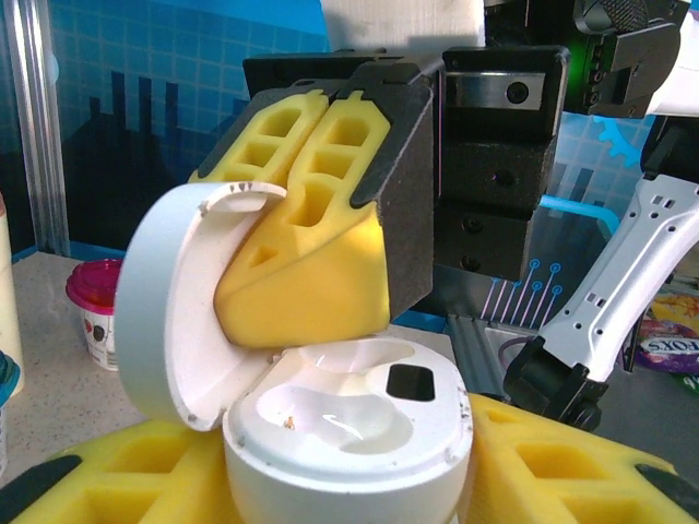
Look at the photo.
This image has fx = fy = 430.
[INFO] pixel (x=614, y=457) distance from the white charging case at (x=350, y=437): 0.04 m
[INFO] depth to the white charging case at (x=350, y=437): 0.06 m
[INFO] farther from camera (pixel (x=320, y=284) vs pixel (x=614, y=457)): Pixel (x=320, y=284)
[INFO] measured distance pixel (x=447, y=376) to pixel (x=270, y=40): 0.66 m
[INFO] camera-to-pixel (x=447, y=376) distance: 0.07 m
[INFO] which farther pixel (x=270, y=40) vs pixel (x=0, y=329): Pixel (x=270, y=40)
